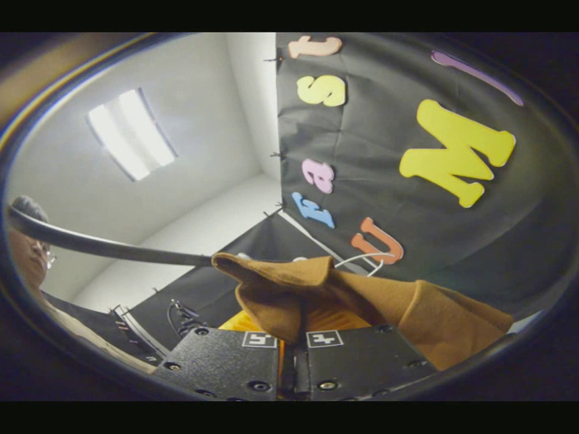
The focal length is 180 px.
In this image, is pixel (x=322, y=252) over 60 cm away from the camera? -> yes
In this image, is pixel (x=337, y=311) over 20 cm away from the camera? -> no
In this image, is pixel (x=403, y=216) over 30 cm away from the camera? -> yes
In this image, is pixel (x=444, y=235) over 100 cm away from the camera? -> no
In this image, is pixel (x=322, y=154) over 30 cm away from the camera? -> yes
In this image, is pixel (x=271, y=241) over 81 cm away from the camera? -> yes
